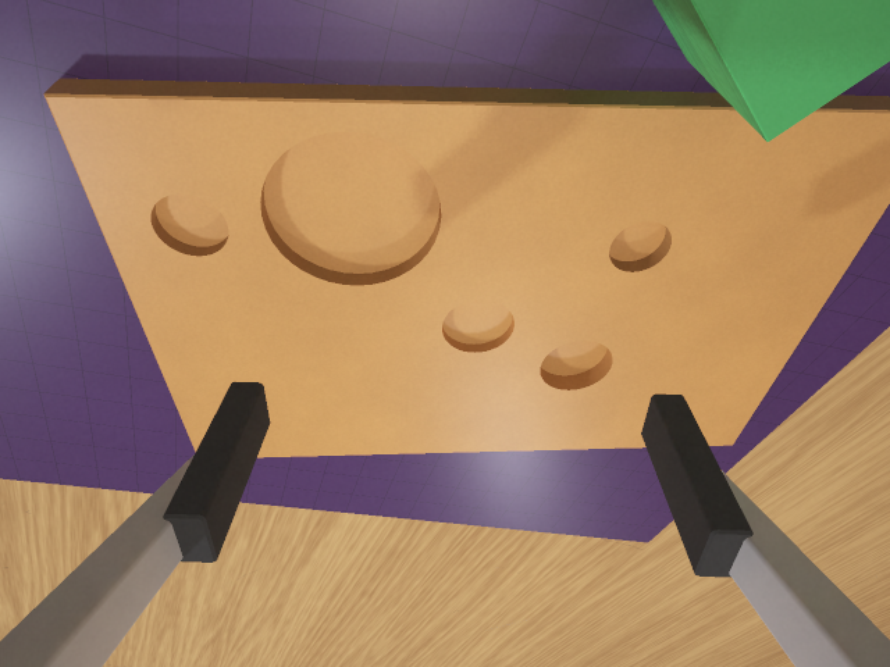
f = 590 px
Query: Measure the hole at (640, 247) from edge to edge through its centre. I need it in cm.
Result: 1.7 cm
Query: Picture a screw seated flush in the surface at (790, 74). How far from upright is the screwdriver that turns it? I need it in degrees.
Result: 0°
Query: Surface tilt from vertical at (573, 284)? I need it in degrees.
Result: 90°
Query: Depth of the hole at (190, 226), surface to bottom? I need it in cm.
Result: 0.4 cm
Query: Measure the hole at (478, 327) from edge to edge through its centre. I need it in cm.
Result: 2.2 cm
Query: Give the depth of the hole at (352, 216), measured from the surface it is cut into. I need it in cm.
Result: 0.5 cm
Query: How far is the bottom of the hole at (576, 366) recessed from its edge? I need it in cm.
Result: 0.7 cm
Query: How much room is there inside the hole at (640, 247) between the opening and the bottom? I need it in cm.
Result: 0.5 cm
